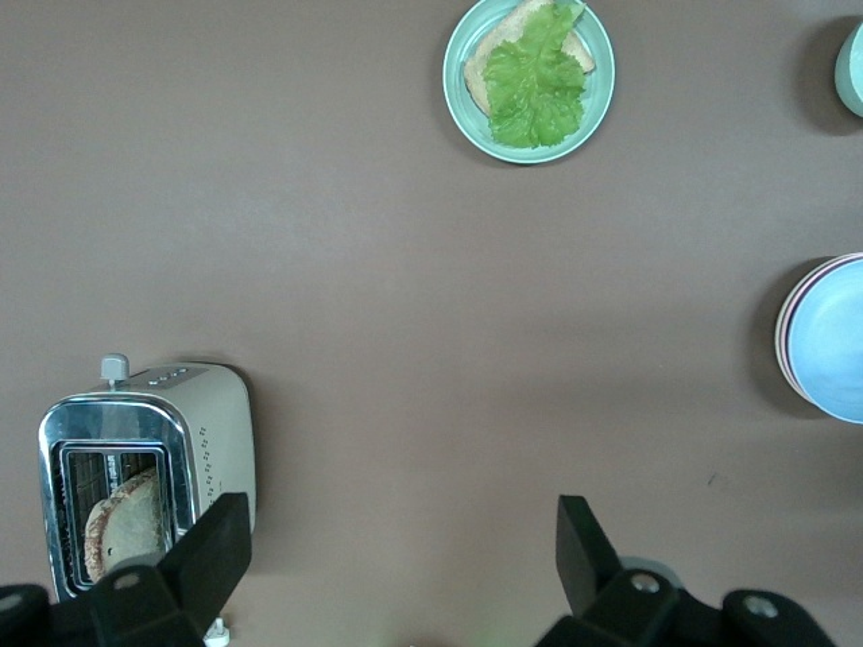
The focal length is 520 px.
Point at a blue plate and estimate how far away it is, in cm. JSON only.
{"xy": [825, 330], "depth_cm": 65.5}
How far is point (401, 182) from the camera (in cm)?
64.6
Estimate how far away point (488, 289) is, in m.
0.66
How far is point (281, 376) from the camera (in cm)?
67.6
